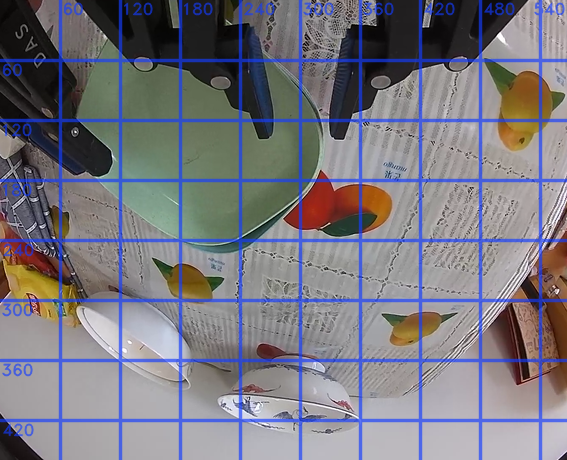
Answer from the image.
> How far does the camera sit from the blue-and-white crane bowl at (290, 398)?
22.2 cm
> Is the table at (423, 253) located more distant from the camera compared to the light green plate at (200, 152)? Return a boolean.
True
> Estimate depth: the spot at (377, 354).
28.2 cm
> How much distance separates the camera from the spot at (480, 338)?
44.6 cm
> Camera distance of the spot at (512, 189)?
14.4 cm
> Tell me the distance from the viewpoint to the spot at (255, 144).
14.8 cm
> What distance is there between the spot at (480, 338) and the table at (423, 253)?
49.7 cm
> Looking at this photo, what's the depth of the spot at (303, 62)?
13.3 cm
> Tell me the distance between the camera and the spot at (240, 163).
15.6 cm
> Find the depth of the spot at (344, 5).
10.7 cm
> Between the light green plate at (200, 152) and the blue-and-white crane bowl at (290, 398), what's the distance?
23.7 cm
